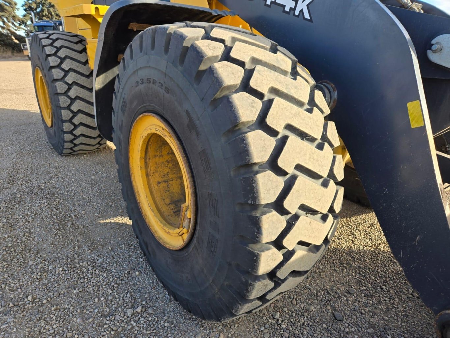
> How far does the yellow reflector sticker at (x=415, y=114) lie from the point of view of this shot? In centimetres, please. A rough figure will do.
~230 centimetres
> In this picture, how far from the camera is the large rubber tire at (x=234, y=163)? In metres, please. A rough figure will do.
~2.17 metres
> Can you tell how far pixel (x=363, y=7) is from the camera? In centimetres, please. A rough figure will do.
~243 centimetres
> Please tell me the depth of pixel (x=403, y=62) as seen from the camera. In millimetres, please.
~2328 millimetres
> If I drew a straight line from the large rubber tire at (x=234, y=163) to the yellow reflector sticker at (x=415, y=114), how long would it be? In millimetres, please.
~996 millimetres
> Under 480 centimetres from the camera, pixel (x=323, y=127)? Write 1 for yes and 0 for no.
1
